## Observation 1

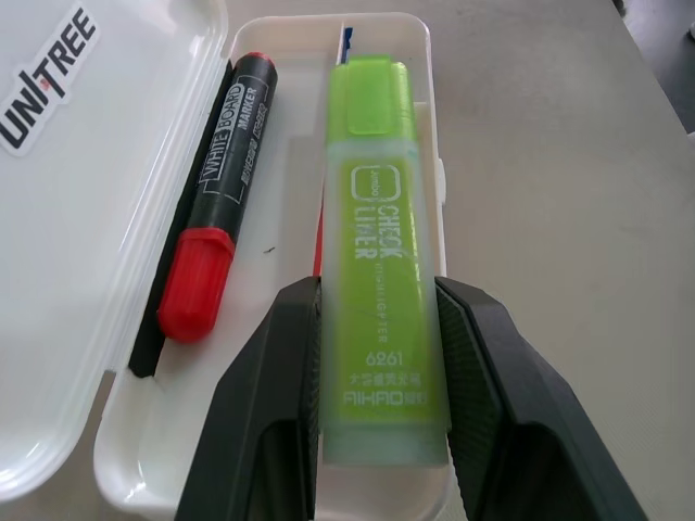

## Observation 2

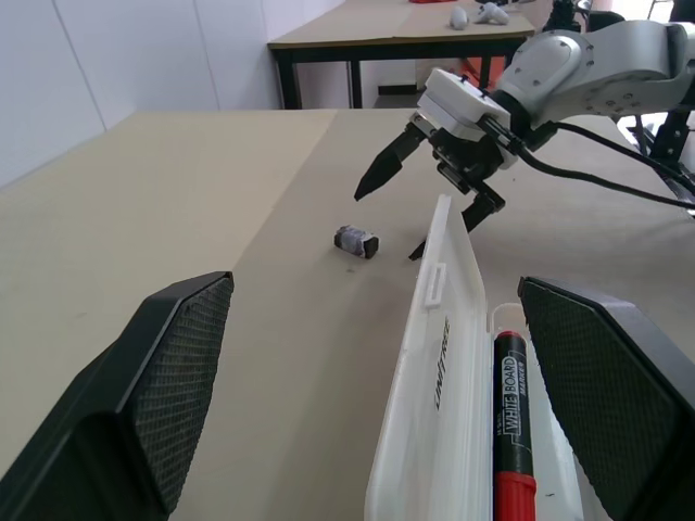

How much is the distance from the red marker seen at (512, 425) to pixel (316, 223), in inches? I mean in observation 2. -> 10.3in
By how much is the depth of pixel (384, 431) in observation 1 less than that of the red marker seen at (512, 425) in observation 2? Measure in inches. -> 5.2in
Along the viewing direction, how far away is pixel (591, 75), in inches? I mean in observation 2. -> 11.5in
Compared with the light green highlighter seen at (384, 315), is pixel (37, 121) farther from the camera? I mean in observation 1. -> yep
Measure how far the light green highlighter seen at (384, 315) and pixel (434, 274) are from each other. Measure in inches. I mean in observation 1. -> 0.9in
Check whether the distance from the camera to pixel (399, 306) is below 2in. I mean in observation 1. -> nope
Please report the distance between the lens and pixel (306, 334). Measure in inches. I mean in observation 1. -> 2.8in
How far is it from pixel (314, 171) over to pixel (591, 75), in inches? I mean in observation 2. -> 12.0in
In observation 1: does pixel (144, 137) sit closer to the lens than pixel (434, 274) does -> nope
